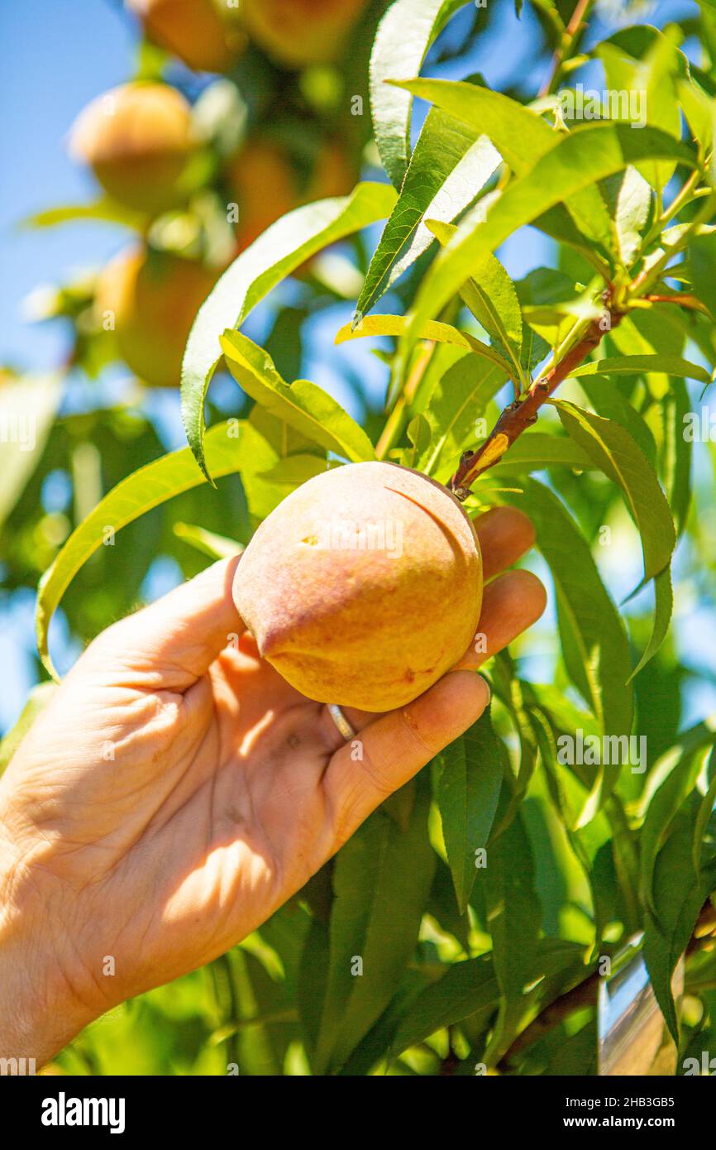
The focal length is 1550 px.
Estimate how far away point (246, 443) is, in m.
0.51
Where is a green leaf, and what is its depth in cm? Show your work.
Pixel: (260, 285)
Edge pixels: (182, 418), (363, 183)
Size in the image = sqrt((363 - 182)**2 + (418 - 183)**2) = 297 px
Physical size ~ 9.1 cm
Distance = focal length * physical size / size in the image = 1550 * 9.1 / 297 = 47.5 cm
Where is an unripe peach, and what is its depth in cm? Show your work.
Pixel: (362, 586)
Edge pixels: (277, 669), (451, 497)
Size in the image = sqrt((451 - 277)**2 + (669 - 497)**2) = 245 px
Physical size ~ 6.9 cm
Distance = focal length * physical size / size in the image = 1550 * 6.9 / 245 = 43.7 cm
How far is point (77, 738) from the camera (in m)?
0.54
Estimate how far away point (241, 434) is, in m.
0.52
